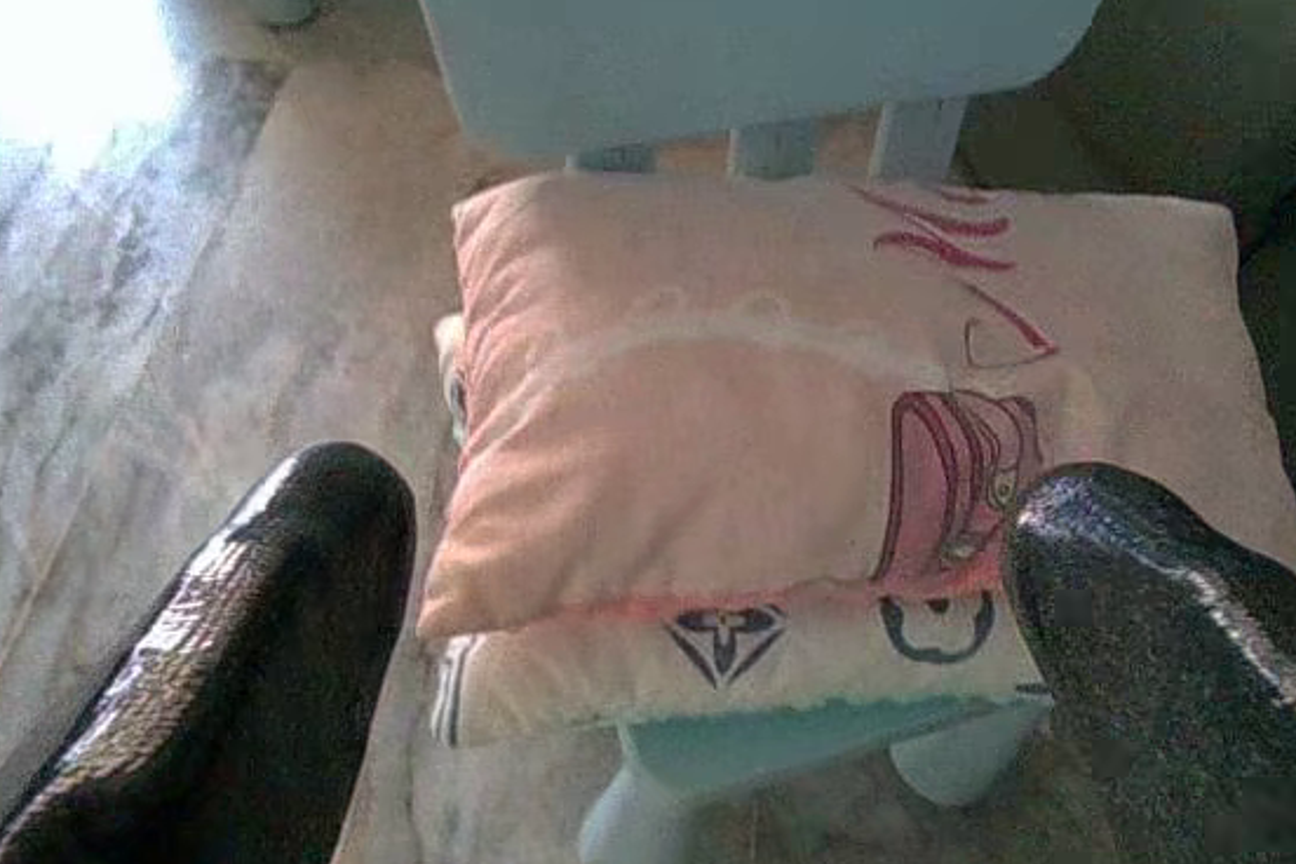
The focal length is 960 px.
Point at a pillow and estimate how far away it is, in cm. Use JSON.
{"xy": [747, 393], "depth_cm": 37.7}
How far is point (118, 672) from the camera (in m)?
0.063
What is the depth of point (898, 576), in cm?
38.5
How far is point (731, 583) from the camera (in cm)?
36.8
